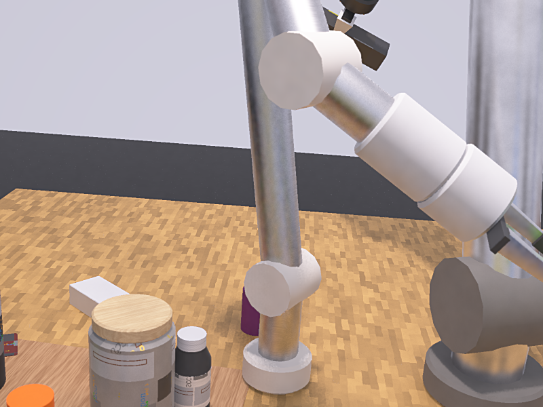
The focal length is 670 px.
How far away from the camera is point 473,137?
0.73m

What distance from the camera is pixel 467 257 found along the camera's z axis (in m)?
0.74

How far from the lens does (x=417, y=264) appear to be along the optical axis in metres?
1.16

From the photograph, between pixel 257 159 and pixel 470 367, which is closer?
pixel 257 159

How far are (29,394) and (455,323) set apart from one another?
1.543ft

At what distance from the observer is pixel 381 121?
21.25 inches

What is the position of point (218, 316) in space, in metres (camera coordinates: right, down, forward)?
(-0.074, 0.157, 0.934)

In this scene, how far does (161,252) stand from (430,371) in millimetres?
526

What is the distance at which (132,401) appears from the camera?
63.0 cm

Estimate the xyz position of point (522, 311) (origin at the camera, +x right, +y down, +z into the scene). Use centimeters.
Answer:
(26.6, 11.4, 71.2)

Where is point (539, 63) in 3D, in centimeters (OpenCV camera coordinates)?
(27.9, -14.6, 70.2)

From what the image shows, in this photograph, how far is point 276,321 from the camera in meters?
0.75

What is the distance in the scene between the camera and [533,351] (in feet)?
2.95

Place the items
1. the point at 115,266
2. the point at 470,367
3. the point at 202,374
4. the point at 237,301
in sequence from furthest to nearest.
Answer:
the point at 115,266 > the point at 237,301 > the point at 470,367 > the point at 202,374

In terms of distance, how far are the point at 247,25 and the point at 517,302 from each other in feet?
1.32

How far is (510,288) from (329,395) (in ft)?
0.77

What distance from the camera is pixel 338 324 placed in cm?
93.4

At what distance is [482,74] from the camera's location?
0.71 metres

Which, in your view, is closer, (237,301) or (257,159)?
(257,159)

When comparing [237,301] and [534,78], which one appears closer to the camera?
[534,78]

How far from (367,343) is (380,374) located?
0.07m

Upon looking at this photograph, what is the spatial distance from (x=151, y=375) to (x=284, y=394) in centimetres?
19.6

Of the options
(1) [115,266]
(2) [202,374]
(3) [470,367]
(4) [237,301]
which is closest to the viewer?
(2) [202,374]
